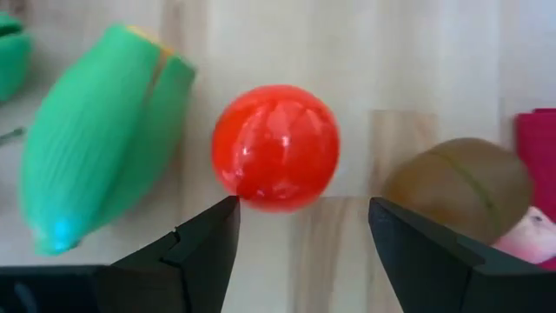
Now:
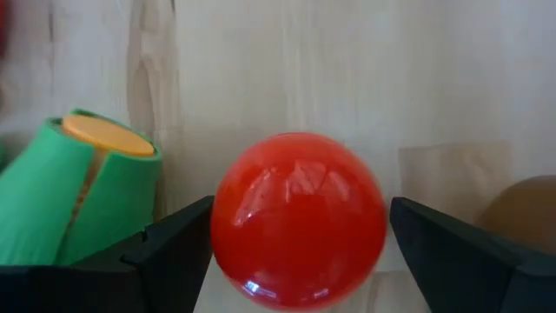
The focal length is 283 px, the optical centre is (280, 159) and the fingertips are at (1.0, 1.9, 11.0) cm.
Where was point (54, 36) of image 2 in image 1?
out of view
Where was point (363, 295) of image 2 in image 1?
[333, 216]
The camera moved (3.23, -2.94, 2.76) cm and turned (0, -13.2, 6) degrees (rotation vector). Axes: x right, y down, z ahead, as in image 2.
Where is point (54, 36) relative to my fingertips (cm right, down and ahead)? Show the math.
In image 1: out of view, so can't triangulate
Depth ≈ 12.1 cm
Right of the camera = (x - centre x) · depth / focal length = (54 - 280) · 12.1 / 283 = -9.7 cm
Down from the camera = (y - centre y) · depth / focal length = (36 - 159) · 12.1 / 283 = -5.3 cm
From the fingertips = (right, down, depth) - fingertips = (-9.7, -5.3, 12.1) - (1.0, 1.9, 11.0) = (-10.7, -7.2, 1.1) cm
Between the fingers? no
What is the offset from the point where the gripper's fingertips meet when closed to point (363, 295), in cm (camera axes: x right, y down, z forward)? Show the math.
In image 1: (333, 216)
Lens distortion: small
With the camera's turn undone = (333, 216) rotated by (0, 13.2, -6) degrees = (411, 210)
Disparity in y = 210 - 295 = -85 px
Pixels from centre = 210 - 159 = 51 px
Depth = (focal length · move down - pixels from centre · move ahead) / disparity = (283 · (-2.94) - 51 · 2.76) / (-85) = (-832.02 - 140.76) / (-85) = -972.78 / (-85) = 11.4 cm
Right of the camera = (x - centre x) · depth / focal length = (363 - 280) · 11.4 / 283 = 3.3 cm
Down from the camera = (y - centre y) · depth / focal length = (295 - 159) · 11.4 / 283 = 5.5 cm
From the fingertips = (right, down, depth) - fingertips = (3.3, 5.5, 11.4) - (1.0, 1.9, 11.0) = (2.3, 3.6, 0.4) cm
Between the fingers? no
